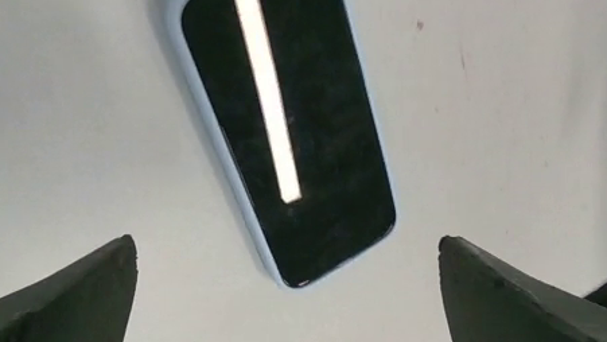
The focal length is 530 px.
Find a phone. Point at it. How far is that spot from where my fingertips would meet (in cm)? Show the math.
Where the fingertips would meet: at (286, 250), depth ≈ 14.9 cm
Phone: at (259, 28), depth ≈ 20.9 cm
Forward = object depth - fingertip depth = 20.9 - 14.9 = 6.0 cm
Right of the fingertips ≈ -1.2 cm
Down from the fingertips ≈ -8.1 cm
Straight-line distance = √(forward² + right² + down²) = √(6.0² + (-1.2)² + (-8.1)²) = 10.2 cm
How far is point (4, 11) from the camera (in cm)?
17.7
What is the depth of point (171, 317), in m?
0.244
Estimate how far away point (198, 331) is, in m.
0.253
